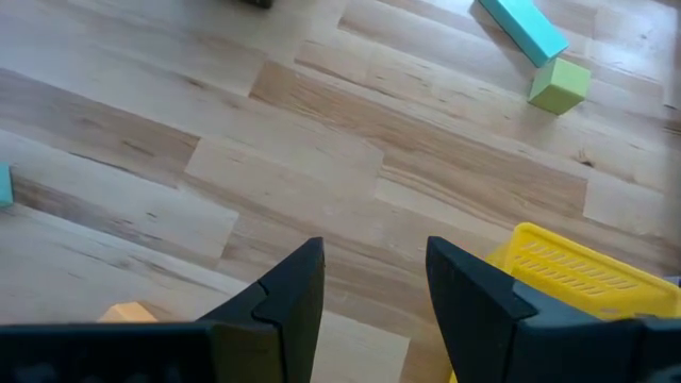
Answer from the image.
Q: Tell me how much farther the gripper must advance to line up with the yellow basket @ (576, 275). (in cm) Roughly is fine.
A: 11 cm
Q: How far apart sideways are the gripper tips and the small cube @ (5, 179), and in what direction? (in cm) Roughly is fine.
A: left 25 cm
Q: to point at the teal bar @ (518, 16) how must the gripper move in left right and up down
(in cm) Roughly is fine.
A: right 14 cm, then up 10 cm
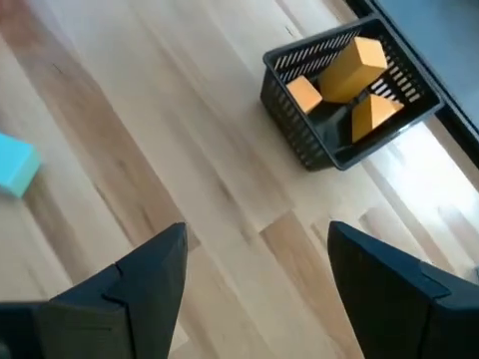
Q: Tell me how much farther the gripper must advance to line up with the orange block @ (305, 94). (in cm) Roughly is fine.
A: 20 cm
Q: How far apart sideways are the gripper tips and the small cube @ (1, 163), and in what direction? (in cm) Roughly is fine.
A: left 15 cm
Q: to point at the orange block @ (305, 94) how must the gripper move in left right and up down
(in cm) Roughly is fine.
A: right 6 cm, then up 3 cm
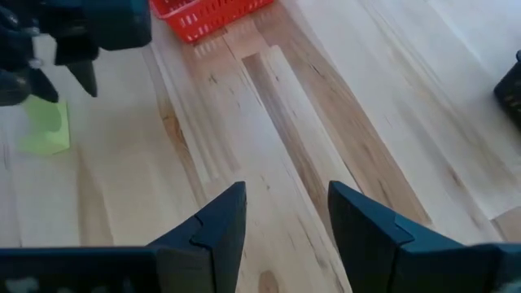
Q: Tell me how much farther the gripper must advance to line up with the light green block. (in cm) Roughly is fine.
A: 16 cm
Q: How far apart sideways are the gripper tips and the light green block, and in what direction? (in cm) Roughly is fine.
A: left 24 cm
